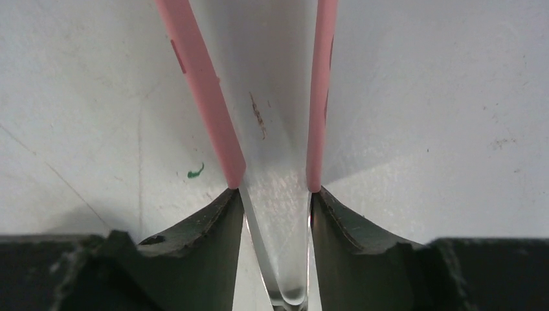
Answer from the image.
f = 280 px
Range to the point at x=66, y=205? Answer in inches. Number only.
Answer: 6.3
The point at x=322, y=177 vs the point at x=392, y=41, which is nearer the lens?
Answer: point at x=392, y=41
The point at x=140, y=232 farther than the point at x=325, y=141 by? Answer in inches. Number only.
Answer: 1.0
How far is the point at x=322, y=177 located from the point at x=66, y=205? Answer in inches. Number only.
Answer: 5.8
